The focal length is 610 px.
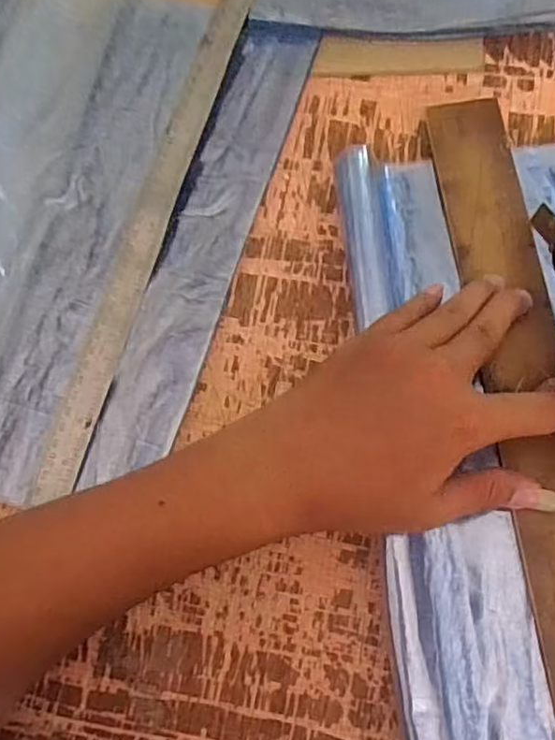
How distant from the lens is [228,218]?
0.407 meters

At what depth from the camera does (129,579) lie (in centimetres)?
26.1

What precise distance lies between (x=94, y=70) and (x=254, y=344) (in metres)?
0.226

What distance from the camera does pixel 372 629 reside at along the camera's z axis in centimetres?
31.2

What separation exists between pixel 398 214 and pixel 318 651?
26.0 centimetres

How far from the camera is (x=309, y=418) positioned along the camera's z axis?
0.875 ft

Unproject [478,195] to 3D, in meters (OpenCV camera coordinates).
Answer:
(0.124, -0.106, 0.379)

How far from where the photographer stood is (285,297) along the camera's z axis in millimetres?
388

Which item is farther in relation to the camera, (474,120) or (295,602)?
(474,120)

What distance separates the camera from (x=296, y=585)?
0.325 metres

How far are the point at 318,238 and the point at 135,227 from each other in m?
0.116

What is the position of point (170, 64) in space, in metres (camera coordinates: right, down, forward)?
(-0.072, -0.210, 0.457)

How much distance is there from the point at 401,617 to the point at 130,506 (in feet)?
0.473

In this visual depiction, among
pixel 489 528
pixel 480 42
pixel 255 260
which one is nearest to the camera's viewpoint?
pixel 489 528

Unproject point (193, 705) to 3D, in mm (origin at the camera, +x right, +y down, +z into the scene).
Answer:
(-45, 179, 312)

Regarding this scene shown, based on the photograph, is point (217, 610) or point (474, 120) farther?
point (474, 120)

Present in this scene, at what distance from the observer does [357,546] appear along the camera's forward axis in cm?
32.8

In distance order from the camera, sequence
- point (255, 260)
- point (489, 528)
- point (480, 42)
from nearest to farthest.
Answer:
point (489, 528)
point (255, 260)
point (480, 42)

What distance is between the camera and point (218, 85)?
438 millimetres

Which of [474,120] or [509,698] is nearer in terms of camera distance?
[509,698]

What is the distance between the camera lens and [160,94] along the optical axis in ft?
1.463

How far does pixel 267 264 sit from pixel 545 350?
17.7 cm

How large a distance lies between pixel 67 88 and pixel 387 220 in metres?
0.238
